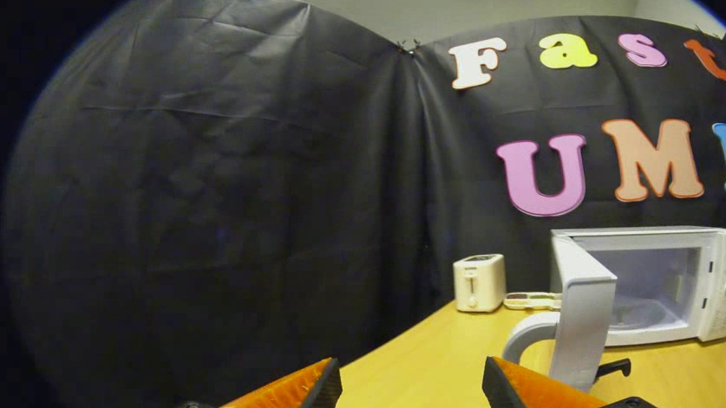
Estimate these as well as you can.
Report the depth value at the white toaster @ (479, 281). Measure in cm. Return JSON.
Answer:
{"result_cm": 66.7}
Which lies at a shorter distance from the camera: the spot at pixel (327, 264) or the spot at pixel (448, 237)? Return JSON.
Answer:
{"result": "spot at pixel (327, 264)"}
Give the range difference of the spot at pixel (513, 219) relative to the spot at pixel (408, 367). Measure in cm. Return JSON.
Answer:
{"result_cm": 41.3}
